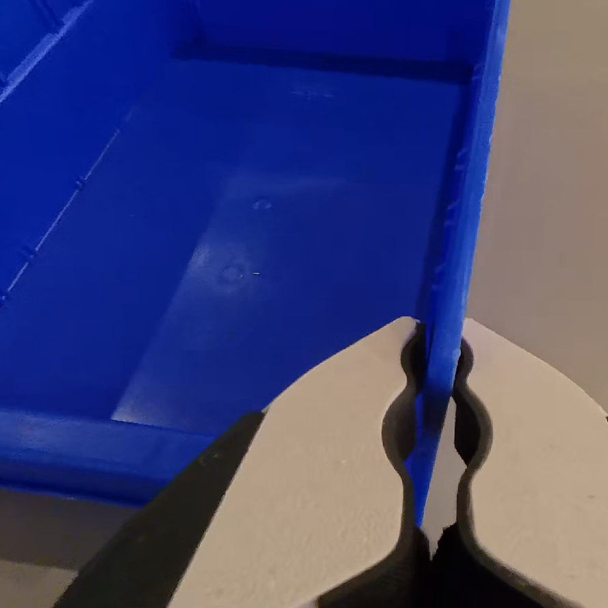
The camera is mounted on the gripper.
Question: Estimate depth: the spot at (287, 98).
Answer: Roughly 33.2 cm

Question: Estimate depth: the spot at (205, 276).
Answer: Roughly 26.1 cm

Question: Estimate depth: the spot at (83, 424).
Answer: Roughly 15.9 cm

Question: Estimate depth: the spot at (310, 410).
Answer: Roughly 9.7 cm

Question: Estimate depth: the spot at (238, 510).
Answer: Roughly 7.9 cm

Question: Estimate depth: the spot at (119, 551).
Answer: Roughly 7.6 cm

